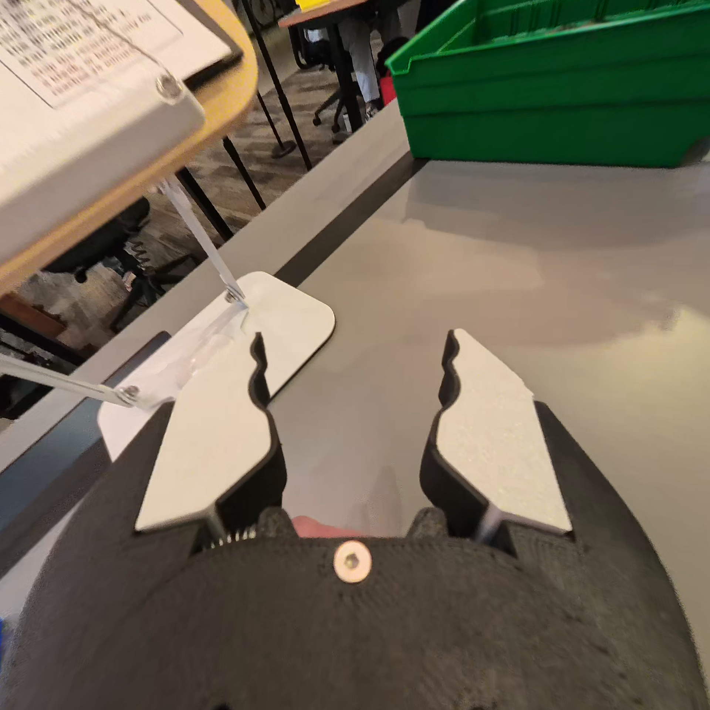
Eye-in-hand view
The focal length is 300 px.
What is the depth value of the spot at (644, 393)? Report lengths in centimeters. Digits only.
17.2
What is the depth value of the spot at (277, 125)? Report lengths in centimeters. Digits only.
311.6
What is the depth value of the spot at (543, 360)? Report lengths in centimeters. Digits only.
20.0
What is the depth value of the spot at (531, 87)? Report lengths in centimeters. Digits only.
26.2
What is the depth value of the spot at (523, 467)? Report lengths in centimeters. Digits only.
6.8
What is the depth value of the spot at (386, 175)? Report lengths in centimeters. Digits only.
39.6
